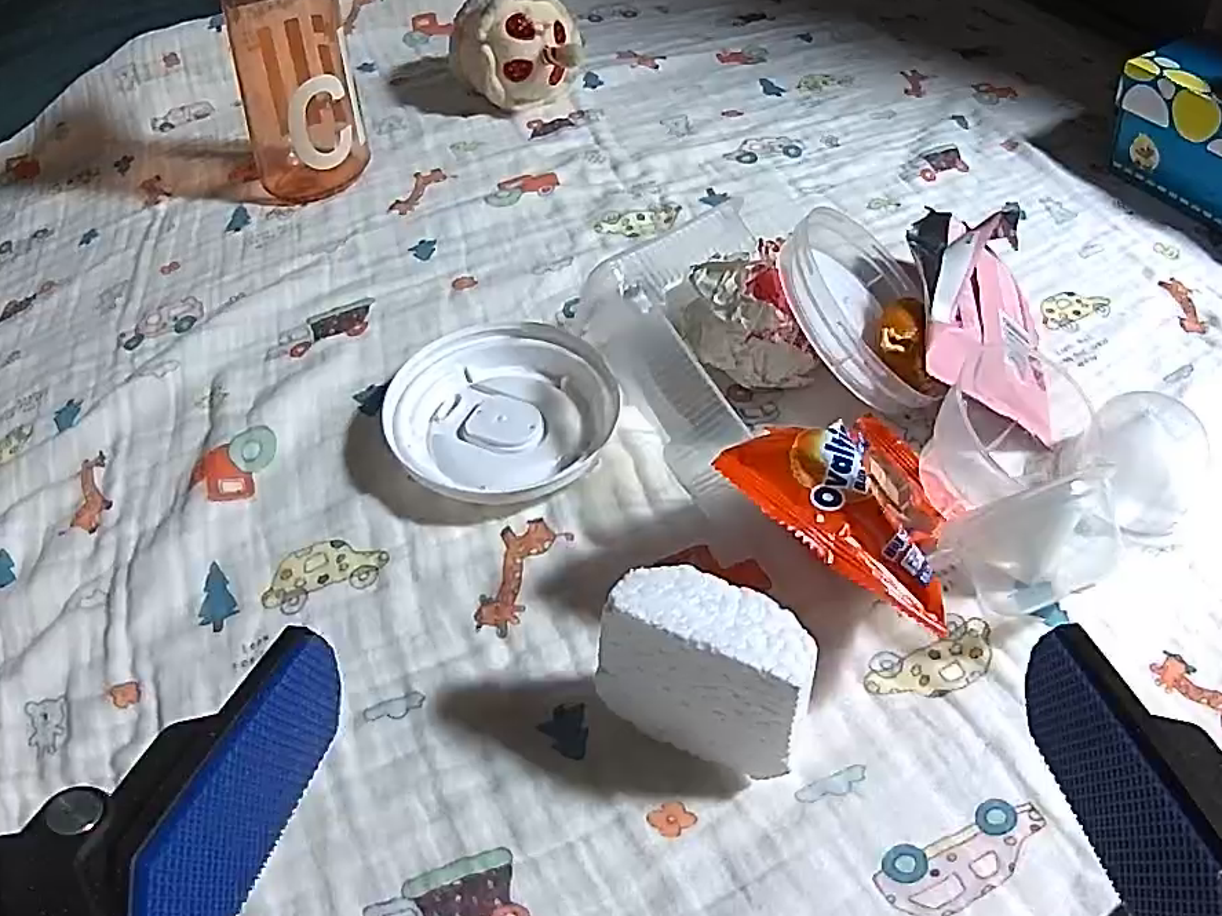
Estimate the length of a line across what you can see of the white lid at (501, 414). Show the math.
Physical span ≈ 9.7 cm
Edges: (381, 425), (619, 405)
Span in pixels = √((619 − 381)² + (425 − 405)²) = 239 px
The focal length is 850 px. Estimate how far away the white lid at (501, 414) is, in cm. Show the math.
Depth = focal length × physical span ÷ span in pixels = 850 × 9.7 ÷ 239 = 34.5 cm
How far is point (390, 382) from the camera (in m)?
0.367
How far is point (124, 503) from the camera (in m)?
0.310
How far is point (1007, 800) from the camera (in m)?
0.226
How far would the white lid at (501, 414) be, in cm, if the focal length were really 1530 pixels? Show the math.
Depth = focal length × physical span ÷ span in pixels = 1530 × 9.7 ÷ 239 = 62.1 cm
